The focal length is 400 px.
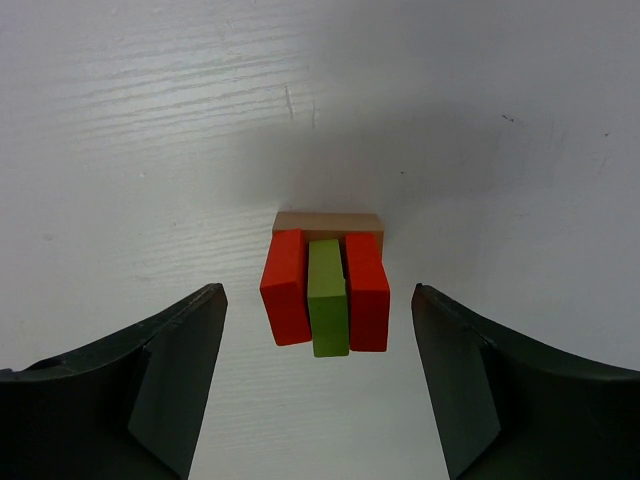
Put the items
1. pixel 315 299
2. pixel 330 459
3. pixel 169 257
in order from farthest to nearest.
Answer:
pixel 330 459
pixel 169 257
pixel 315 299

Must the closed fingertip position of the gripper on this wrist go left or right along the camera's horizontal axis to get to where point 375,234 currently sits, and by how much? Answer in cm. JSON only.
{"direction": "right", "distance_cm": 2.6}

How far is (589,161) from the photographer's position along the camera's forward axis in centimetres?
18.4

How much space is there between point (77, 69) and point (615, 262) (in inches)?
10.95

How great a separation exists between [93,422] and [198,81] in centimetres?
14.7

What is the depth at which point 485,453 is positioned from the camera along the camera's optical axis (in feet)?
0.272

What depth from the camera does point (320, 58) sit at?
0.168 meters

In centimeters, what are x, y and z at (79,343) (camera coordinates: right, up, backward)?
(-13.9, -6.1, -22.8)

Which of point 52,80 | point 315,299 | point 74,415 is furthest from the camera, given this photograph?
point 52,80

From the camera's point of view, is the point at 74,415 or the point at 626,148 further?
the point at 626,148

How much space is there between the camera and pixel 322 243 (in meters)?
0.167

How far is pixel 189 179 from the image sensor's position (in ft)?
0.622

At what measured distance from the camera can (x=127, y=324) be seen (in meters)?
0.223

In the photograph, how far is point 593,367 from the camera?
0.070 metres

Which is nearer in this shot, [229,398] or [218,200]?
[218,200]

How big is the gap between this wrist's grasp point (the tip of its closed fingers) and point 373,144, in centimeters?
7.7

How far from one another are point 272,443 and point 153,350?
7.99 inches

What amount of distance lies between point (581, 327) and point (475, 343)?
0.178 metres

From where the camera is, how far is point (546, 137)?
7.09 inches

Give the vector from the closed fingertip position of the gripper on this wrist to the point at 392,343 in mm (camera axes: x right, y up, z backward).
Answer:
(44, -40, -77)

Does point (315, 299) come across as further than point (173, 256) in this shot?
No

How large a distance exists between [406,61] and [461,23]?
2.6 centimetres

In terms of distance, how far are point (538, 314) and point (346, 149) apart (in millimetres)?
142

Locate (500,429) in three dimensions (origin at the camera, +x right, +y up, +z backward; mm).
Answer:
(36, -37, -75)

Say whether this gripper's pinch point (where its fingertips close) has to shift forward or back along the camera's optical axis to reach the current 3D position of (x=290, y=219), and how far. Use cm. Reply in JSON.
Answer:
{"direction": "forward", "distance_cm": 3.7}

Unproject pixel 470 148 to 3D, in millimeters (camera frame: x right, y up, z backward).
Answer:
(72, 42, -183)

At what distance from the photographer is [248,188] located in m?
0.191
